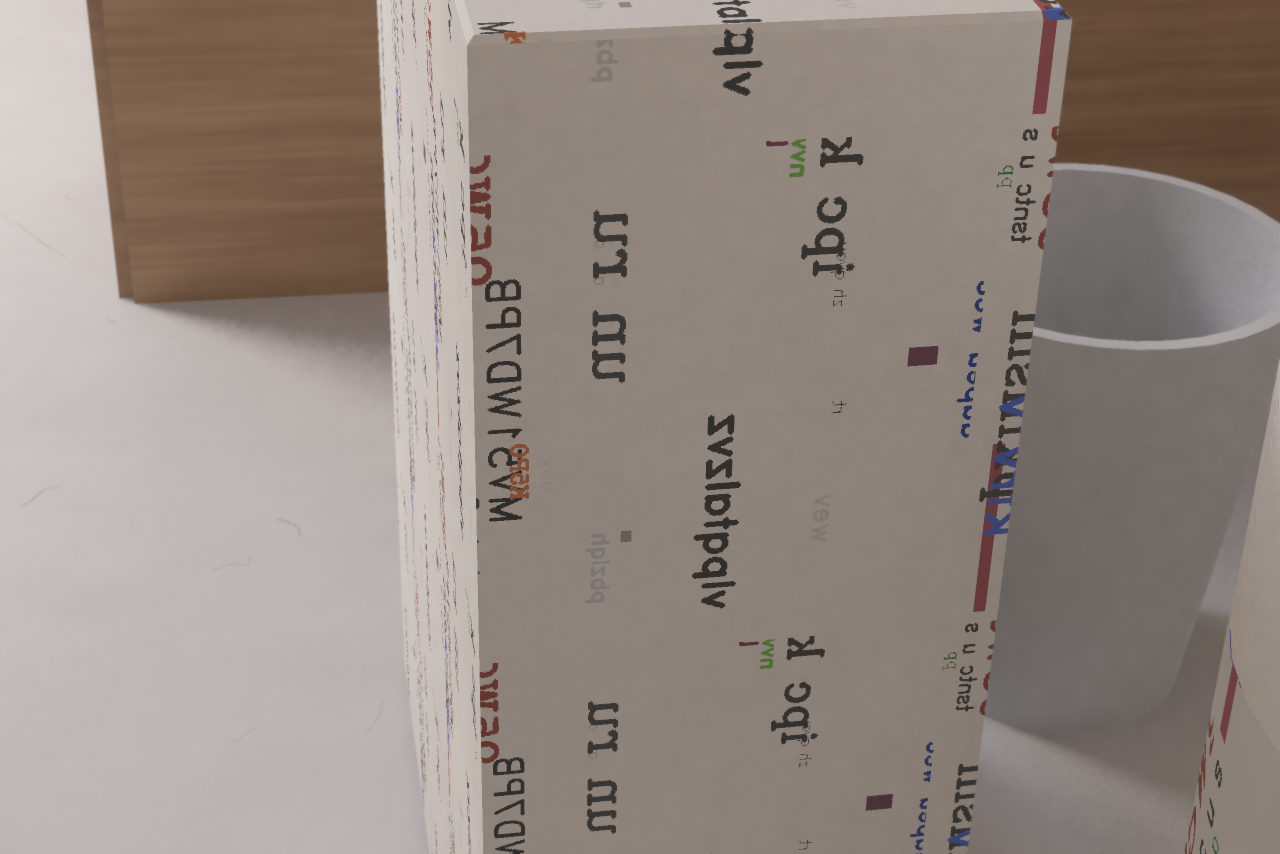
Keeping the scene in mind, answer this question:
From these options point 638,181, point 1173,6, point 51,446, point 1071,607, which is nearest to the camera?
point 638,181

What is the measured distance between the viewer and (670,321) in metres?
0.244

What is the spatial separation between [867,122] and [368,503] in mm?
292

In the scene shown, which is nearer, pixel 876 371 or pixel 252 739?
pixel 876 371

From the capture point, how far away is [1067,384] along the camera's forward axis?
39.5cm

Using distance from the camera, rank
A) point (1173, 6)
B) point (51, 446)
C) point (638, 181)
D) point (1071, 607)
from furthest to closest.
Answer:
point (1173, 6) > point (51, 446) > point (1071, 607) > point (638, 181)

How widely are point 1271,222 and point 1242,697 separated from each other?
0.237 m

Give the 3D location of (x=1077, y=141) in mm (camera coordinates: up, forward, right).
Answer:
(76, 604, 116)

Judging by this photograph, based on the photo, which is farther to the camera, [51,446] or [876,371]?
[51,446]

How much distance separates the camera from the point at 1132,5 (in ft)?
1.920

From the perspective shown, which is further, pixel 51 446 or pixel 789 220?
pixel 51 446

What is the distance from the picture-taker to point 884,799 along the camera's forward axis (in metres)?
0.285

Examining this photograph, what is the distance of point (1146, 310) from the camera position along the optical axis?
0.458 metres

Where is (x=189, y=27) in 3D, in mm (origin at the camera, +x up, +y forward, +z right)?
(97, 553, -110)

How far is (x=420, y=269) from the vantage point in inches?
12.62

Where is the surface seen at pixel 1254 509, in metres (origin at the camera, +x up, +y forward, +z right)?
(-0.008, 0.214, 0.058)

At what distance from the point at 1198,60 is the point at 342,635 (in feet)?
0.923

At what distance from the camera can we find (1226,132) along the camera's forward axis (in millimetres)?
609

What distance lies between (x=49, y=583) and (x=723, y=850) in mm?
240

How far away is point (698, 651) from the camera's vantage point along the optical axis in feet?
0.879

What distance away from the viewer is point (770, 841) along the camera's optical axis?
28.5cm

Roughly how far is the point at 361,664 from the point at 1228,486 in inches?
6.86
